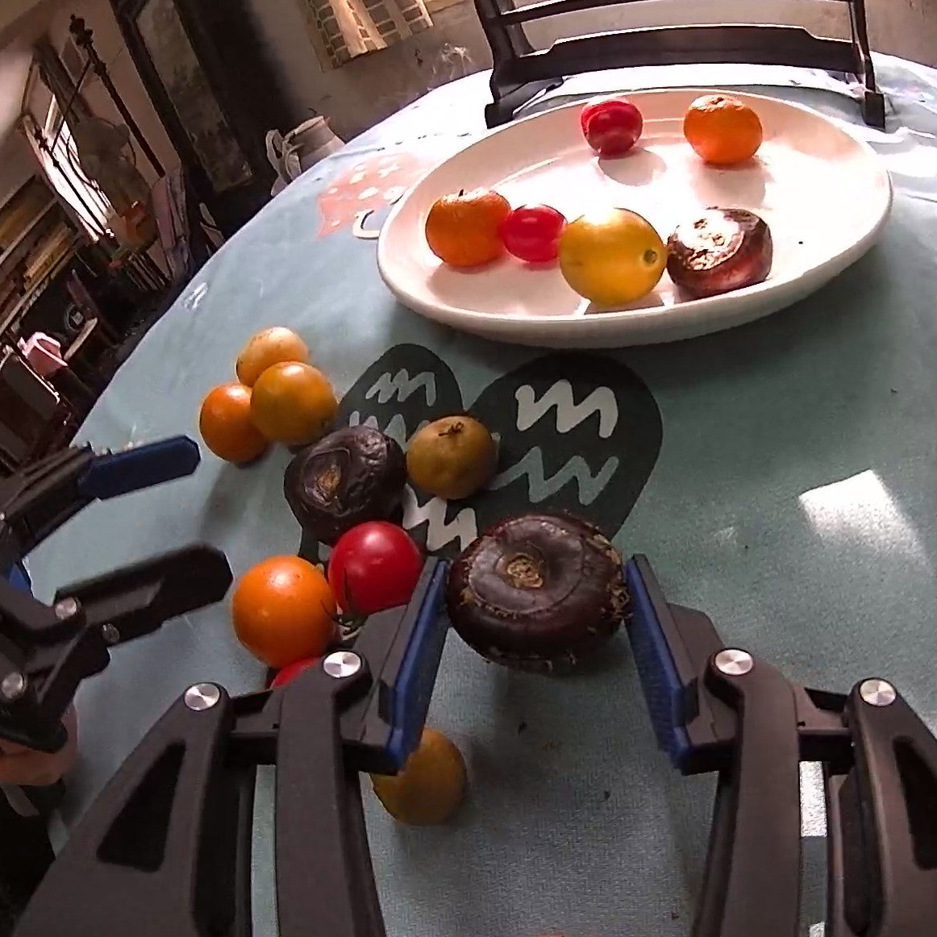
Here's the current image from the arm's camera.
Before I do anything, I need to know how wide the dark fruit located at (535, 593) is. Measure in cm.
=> About 4.0 cm across.
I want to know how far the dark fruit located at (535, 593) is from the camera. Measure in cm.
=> That's 10.6 cm.
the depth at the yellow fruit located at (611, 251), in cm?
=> 15.9 cm, roughly.
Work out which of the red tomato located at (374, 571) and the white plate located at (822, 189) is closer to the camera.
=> The red tomato.
